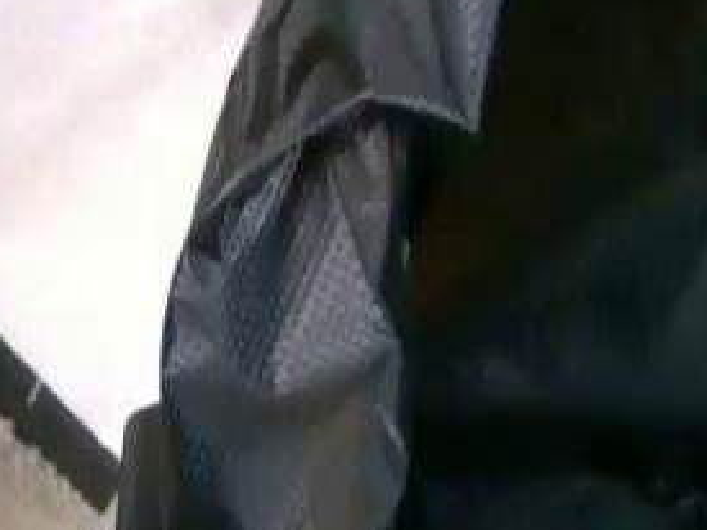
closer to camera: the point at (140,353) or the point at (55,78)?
point at (55,78)

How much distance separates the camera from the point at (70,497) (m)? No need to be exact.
0.67

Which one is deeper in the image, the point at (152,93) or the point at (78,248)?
point at (78,248)

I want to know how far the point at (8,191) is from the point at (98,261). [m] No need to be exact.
0.07

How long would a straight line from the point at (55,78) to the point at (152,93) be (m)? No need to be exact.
0.05

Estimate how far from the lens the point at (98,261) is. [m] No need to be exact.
0.52

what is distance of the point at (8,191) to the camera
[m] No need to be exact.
0.48

